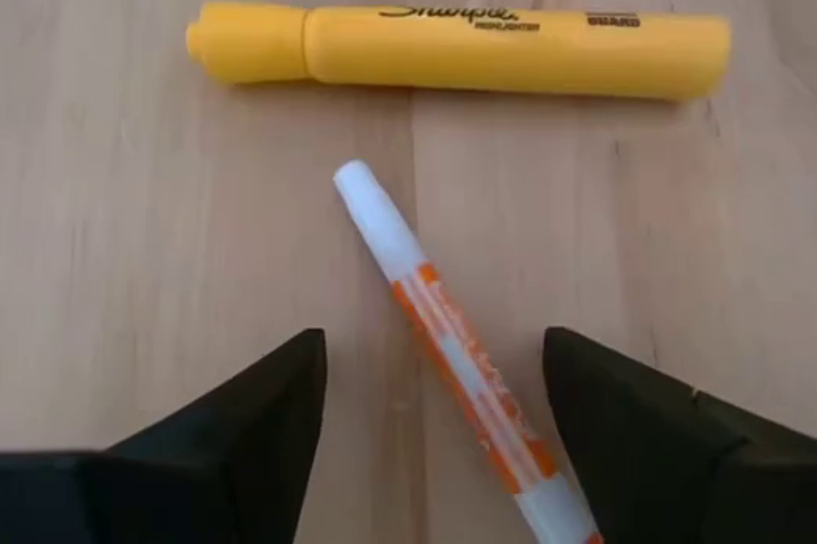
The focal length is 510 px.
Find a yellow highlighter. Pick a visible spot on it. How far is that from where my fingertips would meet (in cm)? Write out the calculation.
Where the fingertips would meet: at (440, 355), depth: about 11.0 cm
Yellow highlighter: at (460, 50), depth: about 10.8 cm
Ahead = object depth - fingertip depth = 10.8 - 11.0 = -0.2 cm
Right of the fingertips: about 0.4 cm
Down from the fingertips: about -6.5 cm
Total distance = sqrt(ahead^2 + right^2 + down^2) = sqrt((-0.2)^2 + 0.4^2 + (-6.5)^2) = 6.5 cm
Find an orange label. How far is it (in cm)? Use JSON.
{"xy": [435, 319], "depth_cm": 10.4}
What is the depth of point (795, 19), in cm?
12.6
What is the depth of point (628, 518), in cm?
7.6
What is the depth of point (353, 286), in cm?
11.4
